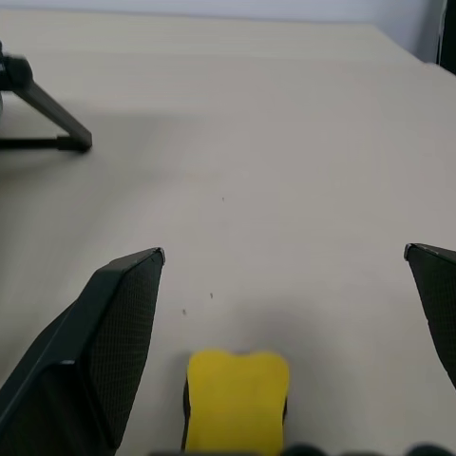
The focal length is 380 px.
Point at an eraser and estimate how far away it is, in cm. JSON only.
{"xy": [236, 398], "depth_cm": 12.3}
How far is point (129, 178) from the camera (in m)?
0.223
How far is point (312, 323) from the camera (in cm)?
15.7
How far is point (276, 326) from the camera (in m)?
0.156
